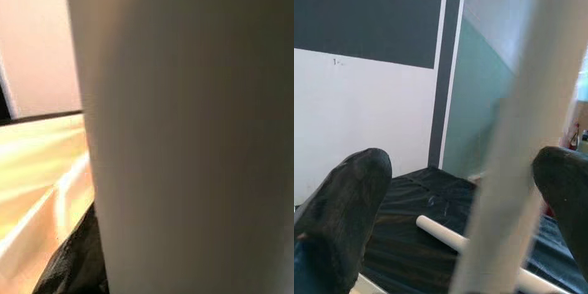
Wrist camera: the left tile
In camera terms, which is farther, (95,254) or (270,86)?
(95,254)

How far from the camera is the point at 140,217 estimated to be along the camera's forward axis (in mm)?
55

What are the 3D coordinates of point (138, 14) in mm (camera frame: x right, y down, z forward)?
(-1, -17, 44)

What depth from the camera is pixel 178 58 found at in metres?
0.043

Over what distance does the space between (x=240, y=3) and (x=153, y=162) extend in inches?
0.97

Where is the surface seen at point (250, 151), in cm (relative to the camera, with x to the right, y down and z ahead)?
(1.4, 0.1, 4.5)

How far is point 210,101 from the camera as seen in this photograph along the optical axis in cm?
4.4

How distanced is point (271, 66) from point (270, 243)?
1.04 inches

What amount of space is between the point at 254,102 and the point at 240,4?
0.039 ft

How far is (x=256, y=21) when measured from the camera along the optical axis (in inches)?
1.55

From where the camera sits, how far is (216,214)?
0.050m

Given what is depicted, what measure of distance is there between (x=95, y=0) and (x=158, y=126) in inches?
0.76

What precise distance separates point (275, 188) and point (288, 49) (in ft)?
0.063

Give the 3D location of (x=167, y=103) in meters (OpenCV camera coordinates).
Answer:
(0.003, -0.006, 0.046)

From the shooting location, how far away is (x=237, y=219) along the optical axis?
0.049m

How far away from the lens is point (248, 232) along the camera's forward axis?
0.162 feet

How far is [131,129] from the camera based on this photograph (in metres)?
0.051

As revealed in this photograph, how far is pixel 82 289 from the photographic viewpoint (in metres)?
0.061

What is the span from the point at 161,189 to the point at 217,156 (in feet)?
0.035

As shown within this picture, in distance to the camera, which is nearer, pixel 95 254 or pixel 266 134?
pixel 266 134
